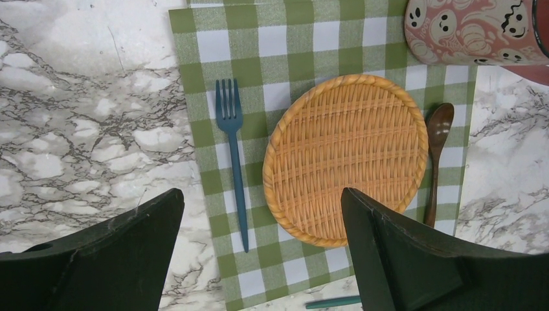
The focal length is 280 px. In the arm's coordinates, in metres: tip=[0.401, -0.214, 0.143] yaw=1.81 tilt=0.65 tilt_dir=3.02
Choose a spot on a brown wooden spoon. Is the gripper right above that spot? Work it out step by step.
Brown wooden spoon: pixel (439, 123)
Where the gripper would land: (234, 147)
Gap right in the picture ≈ 0.218 m
Gap up in the picture ≈ 0.016 m
Picture right, in the arm's axes = (cos(yaw), sin(yaw)) = (cos(1.81), sin(1.81)) = (-0.237, 0.972)
Picture up, in the arm's axes = (-sin(yaw), cos(yaw)) = (-0.972, -0.237)
Move = gap right * picture right + gap up * picture up = 0.218 * (-0.237, 0.972) + 0.016 * (-0.972, -0.237) = (-0.067, 0.208) m
Target = tip + move = (0.401, -0.214) + (-0.067, 0.208) = (0.334, -0.006) m
Distance to move = sqrt((-0.067)^2 + 0.208^2) = 0.219 m
Lined up (within 0.02 m)? 0.219 >= 0.02, so no
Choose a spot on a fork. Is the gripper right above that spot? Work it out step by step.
Fork: pixel (229, 116)
Where the gripper would land: (234, 147)
Gap right in the picture ≈ -0.004 m
Gap up in the picture ≈ 0.028 m
Picture right, in the arm's axes = (cos(yaw), sin(yaw)) = (cos(1.81), sin(1.81)) = (-0.237, 0.972)
Picture up, in the arm's axes = (-sin(yaw), cos(yaw)) = (-0.972, -0.237)
Move = gap right * picture right + gap up * picture up = -0.004 * (-0.237, 0.972) + 0.028 * (-0.972, -0.237) = (-0.026, -0.011) m
Target = tip + move = (0.401, -0.214) + (-0.026, -0.011) = (0.375, -0.225) m
Distance to move = sqrt((-0.026)^2 + (-0.011)^2) = 0.028 m
Lined up (within 0.02 m)? 0.028 >= 0.02, so no
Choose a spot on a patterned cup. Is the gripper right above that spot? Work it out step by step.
Patterned cup: pixel (462, 32)
Where the gripper would land: (234, 147)
Gap right in the picture ≈ 0.164 m
Gap up in the picture ≈ 0.095 m
Picture right, in the arm's axes = (cos(yaw), sin(yaw)) = (cos(1.81), sin(1.81)) = (-0.237, 0.972)
Picture up, in the arm's axes = (-sin(yaw), cos(yaw)) = (-0.972, -0.237)
Move = gap right * picture right + gap up * picture up = 0.164 * (-0.237, 0.972) + 0.095 * (-0.972, -0.237) = (-0.131, 0.137) m
Target = tip + move = (0.401, -0.214) + (-0.131, 0.137) = (0.270, -0.077) m
Distance to move = sqrt((-0.131)^2 + 0.137^2) = 0.190 m
Lined up (within 0.02 m)? 0.190 >= 0.02, so no
